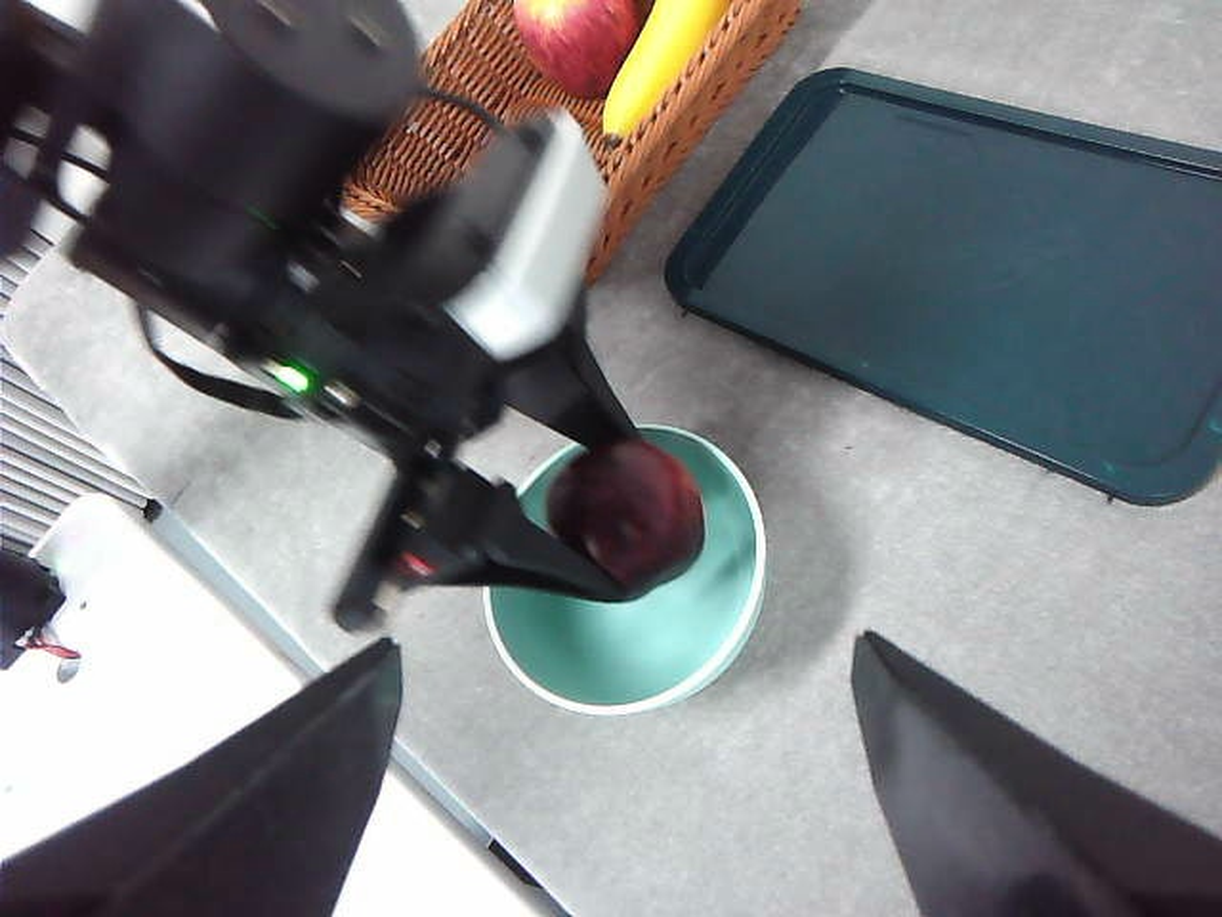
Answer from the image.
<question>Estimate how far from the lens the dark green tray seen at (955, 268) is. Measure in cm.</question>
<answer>40.2</answer>
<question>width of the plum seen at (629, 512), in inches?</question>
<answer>2.1</answer>
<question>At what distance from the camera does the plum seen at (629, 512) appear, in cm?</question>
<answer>27.7</answer>
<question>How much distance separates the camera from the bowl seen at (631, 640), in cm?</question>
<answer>38.3</answer>
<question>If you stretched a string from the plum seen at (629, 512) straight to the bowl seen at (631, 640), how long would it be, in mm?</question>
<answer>124</answer>
